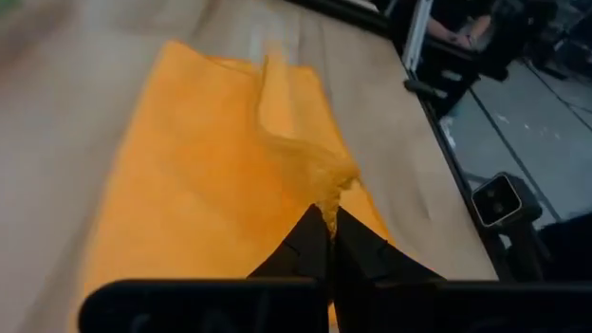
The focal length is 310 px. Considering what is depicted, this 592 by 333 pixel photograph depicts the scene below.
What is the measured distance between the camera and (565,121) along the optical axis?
2.99 meters

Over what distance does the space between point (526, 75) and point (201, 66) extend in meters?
4.40

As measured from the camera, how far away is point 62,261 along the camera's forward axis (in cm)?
17.2

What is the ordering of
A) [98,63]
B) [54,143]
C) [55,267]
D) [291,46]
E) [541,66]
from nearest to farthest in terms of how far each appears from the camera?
[55,267] → [54,143] → [98,63] → [291,46] → [541,66]

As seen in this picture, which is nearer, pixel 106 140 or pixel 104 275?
pixel 104 275

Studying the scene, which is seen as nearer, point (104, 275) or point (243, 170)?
point (104, 275)

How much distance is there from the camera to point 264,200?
24.3 centimetres

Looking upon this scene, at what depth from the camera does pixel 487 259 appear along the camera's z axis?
0.29 m

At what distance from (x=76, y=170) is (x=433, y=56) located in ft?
1.98

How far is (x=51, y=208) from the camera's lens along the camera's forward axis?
18.8 centimetres

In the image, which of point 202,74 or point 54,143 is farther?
point 202,74

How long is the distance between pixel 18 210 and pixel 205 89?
17.7 centimetres

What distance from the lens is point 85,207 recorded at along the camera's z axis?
0.20 metres

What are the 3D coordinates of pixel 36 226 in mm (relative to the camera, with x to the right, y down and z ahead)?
(-152, 35, 179)

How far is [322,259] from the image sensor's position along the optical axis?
0.219 ft

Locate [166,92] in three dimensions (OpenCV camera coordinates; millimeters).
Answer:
(-119, -68, 283)

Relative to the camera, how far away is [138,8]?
14.53 inches

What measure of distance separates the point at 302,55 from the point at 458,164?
9.98 inches

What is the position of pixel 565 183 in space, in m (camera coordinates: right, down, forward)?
(1.947, 0.123, 2.167)

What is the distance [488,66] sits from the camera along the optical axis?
2.100ft

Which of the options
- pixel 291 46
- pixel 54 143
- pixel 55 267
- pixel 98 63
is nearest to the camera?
pixel 55 267

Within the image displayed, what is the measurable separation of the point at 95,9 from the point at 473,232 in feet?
1.54

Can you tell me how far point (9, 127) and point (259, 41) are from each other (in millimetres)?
291
